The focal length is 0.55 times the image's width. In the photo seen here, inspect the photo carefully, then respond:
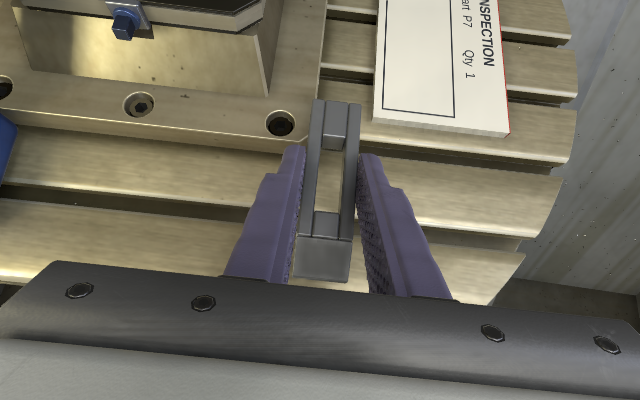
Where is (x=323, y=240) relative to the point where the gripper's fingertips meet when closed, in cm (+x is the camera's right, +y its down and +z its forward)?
(-0.4, 3.9, -2.0)

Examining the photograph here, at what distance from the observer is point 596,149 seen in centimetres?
62.4

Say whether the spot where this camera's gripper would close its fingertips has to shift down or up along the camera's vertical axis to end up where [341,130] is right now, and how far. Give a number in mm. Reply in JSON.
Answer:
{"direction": "up", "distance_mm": 22}

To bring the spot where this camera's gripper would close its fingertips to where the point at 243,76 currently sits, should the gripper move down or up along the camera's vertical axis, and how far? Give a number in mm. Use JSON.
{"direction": "up", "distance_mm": 66}

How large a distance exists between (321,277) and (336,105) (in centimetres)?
10.0

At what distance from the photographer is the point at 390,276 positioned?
4.15 inches

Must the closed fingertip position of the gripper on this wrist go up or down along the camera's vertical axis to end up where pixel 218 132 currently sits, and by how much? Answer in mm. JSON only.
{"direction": "up", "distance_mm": 28}

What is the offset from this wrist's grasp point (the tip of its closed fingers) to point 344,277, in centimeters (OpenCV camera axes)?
(0.7, 5.9, -1.8)

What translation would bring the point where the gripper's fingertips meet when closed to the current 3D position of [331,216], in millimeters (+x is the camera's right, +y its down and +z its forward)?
(0, 27, -16)

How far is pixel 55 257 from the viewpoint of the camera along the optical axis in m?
0.230

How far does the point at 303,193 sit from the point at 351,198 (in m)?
0.026

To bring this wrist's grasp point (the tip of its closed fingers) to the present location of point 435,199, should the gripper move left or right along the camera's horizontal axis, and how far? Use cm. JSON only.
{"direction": "right", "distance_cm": 7.8}

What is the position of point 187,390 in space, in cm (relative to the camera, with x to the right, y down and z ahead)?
(-2.0, 2.9, 5.4)

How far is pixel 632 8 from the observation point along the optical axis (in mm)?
488

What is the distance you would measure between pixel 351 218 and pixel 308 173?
0.113 feet

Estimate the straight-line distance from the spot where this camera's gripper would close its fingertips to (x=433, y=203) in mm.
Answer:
94

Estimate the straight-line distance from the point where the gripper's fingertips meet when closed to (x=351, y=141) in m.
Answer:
0.020

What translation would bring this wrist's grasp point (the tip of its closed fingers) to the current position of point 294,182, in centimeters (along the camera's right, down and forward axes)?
(-1.7, 1.0, -5.2)

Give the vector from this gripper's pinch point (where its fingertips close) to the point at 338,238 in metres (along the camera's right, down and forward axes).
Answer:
(0.004, 0.038, -0.019)

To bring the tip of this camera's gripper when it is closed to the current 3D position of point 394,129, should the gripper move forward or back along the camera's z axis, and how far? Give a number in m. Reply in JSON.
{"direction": "forward", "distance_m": 0.071}
